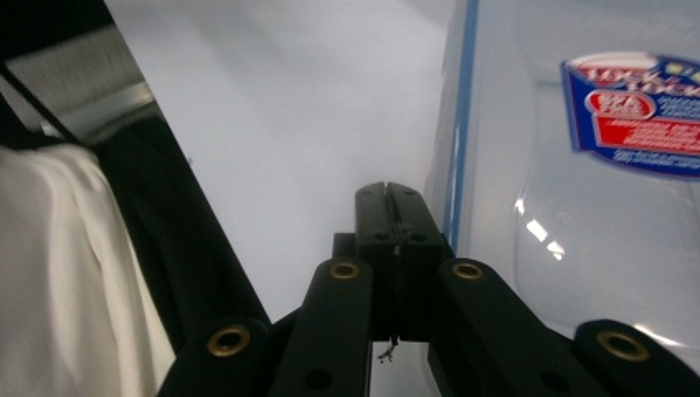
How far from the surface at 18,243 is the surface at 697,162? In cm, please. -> 27.4
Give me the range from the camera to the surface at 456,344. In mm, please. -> 65
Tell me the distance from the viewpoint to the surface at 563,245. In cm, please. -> 16.2
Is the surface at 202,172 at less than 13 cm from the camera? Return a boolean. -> False
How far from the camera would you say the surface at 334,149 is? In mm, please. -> 203
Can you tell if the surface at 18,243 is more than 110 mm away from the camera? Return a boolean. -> True
